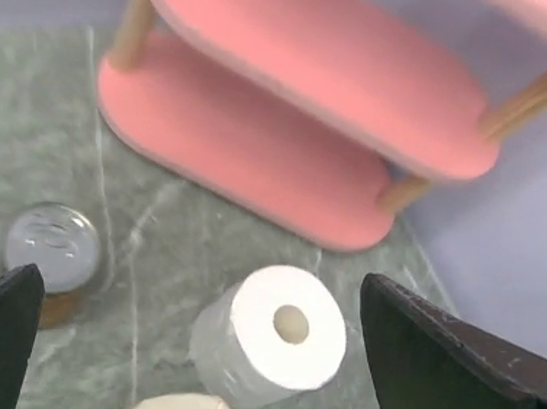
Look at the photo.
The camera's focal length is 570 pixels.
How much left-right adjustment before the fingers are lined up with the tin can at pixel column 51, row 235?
12.6 centimeters to the left

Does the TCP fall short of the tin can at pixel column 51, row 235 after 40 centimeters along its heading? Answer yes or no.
No

